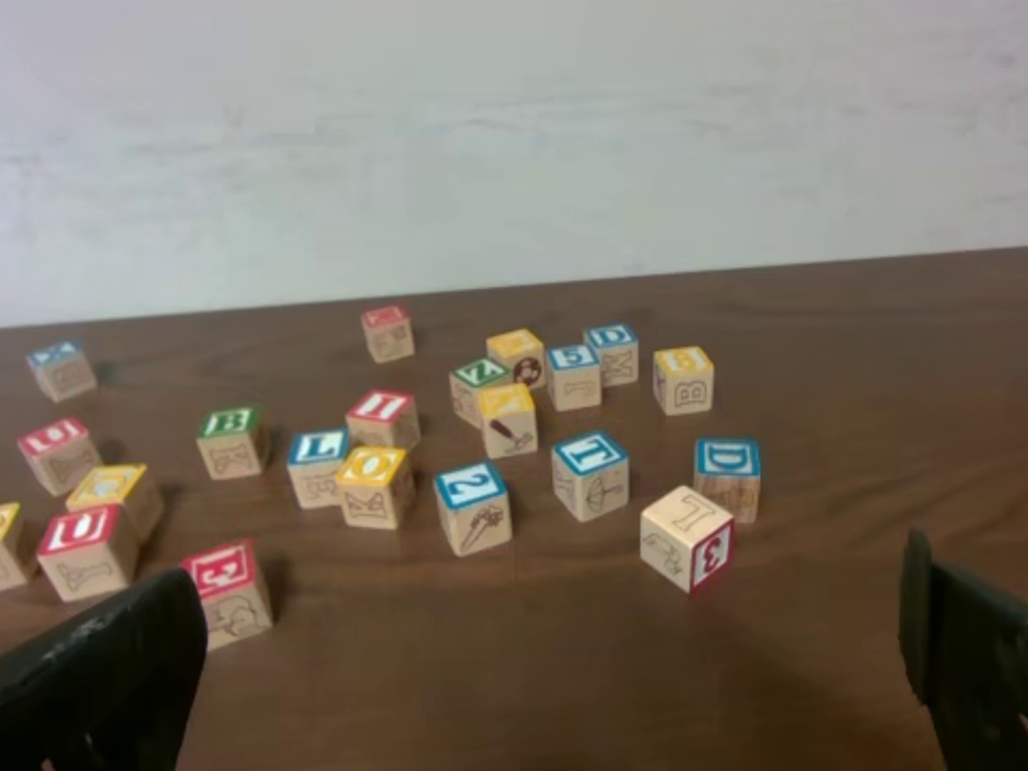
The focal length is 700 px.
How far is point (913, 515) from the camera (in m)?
0.343
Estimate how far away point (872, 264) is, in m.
0.613
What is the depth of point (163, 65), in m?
0.516
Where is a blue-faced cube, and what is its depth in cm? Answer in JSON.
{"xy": [590, 461], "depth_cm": 34.8}
